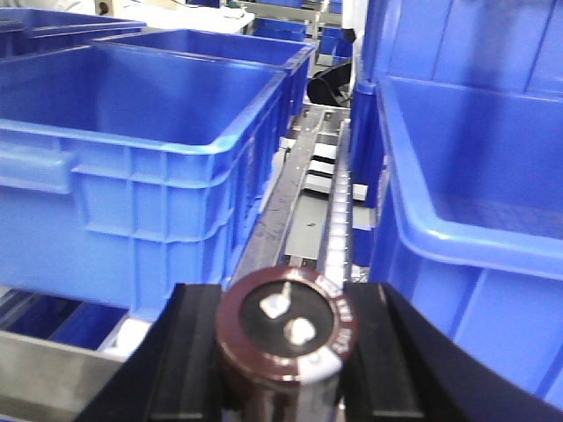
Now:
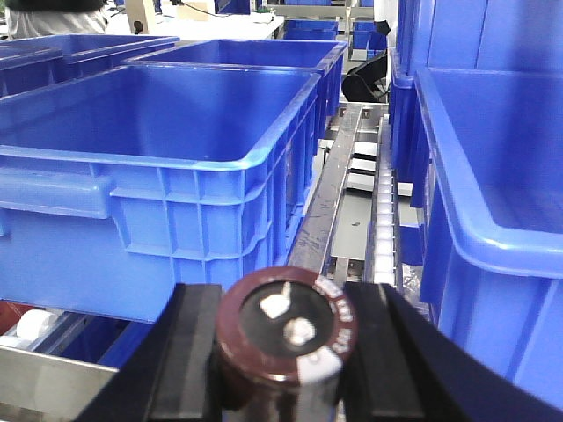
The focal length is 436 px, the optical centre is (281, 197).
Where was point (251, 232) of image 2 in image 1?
[212, 217]
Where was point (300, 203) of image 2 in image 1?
[259, 196]
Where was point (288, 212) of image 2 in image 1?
[247, 203]
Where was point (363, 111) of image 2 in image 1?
[326, 114]
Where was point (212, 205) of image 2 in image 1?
[177, 187]
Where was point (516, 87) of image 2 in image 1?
[467, 101]
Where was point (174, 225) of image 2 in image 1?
[136, 205]
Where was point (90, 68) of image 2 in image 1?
[51, 44]
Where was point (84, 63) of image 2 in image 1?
[45, 39]
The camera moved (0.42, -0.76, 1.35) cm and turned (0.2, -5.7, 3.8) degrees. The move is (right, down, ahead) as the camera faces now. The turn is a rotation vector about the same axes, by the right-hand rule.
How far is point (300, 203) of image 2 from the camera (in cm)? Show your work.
Match in image 1: (259, 196)
Lens distortion: small
With the camera's turn undone = (259, 196) rotated by (-0.2, 5.7, -3.8) degrees = (302, 198)
Disparity in y = 198 - 203 = -5 px, too small to triangulate
Depth by eye ~ 54.5 cm
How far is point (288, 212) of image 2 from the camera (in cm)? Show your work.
Match in image 1: (247, 203)
Lens distortion: small
With the camera's turn undone = (247, 203) rotated by (-0.2, 5.7, -3.8) degrees = (291, 205)
Disparity in y = 205 - 212 = -7 px, too small to triangulate
Depth by eye ~ 49.4 cm
